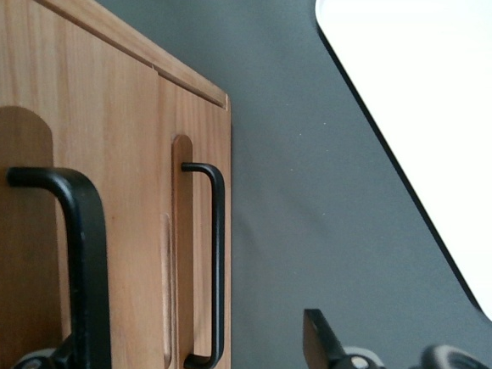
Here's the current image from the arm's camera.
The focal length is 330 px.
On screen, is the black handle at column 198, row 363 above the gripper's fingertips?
No.

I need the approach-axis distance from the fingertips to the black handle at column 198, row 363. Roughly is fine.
That'd be 10 cm.

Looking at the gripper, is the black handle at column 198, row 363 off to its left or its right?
Confirmed: left.

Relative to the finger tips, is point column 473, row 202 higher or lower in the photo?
Point column 473, row 202 is higher in the photo.

